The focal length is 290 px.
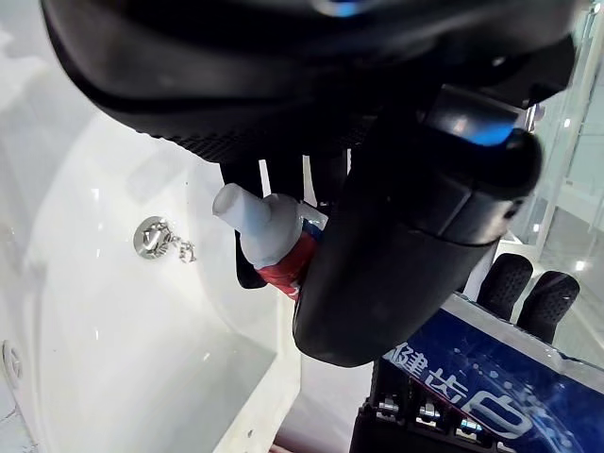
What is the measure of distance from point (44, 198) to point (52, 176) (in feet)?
0.070

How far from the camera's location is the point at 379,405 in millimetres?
160

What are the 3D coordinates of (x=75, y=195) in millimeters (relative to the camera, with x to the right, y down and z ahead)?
(-240, -43, 284)

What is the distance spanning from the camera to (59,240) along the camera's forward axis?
11.00 inches

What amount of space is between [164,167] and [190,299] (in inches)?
8.23

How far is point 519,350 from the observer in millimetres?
86

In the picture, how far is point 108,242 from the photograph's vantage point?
1.089ft

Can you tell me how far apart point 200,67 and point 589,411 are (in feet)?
0.435

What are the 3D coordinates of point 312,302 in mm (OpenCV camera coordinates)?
(-1, 17, 74)

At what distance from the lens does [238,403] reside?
0.415 m

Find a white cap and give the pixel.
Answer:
(248, 212)

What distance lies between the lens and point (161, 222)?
15.55 inches

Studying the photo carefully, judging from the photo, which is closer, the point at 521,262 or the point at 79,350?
the point at 521,262

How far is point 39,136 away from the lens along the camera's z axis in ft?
0.743

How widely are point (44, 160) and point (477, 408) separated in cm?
34.3

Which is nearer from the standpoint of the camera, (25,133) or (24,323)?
(25,133)

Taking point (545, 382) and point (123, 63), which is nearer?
point (123, 63)

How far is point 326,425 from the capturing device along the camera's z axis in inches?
24.41
